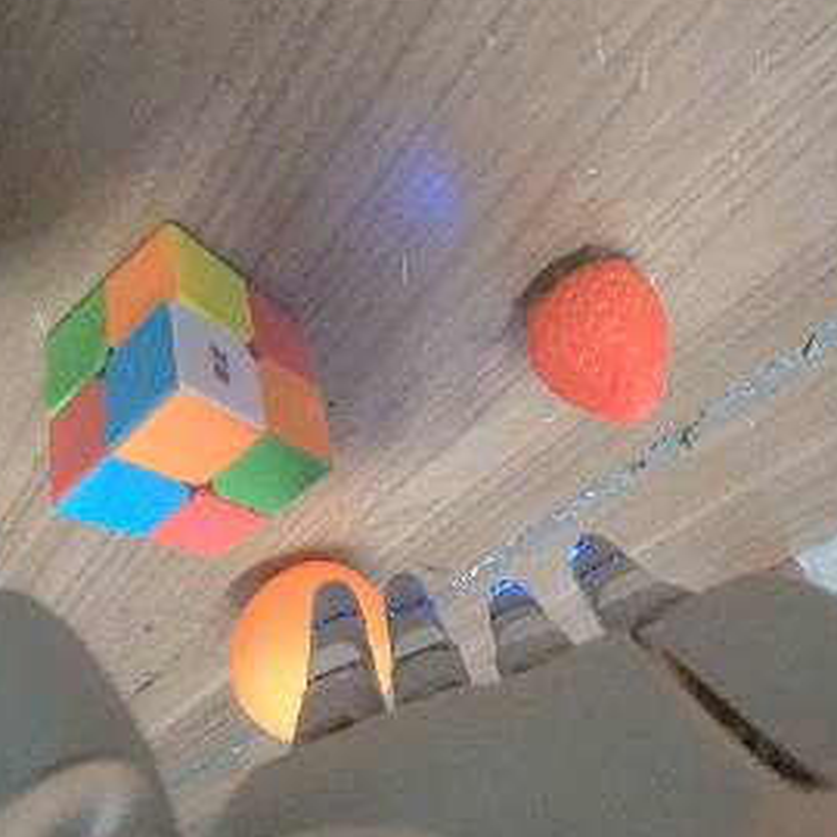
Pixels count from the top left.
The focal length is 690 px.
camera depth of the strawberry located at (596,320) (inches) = 8
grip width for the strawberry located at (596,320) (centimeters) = 4
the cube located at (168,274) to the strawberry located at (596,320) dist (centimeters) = 11
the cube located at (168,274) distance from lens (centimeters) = 16
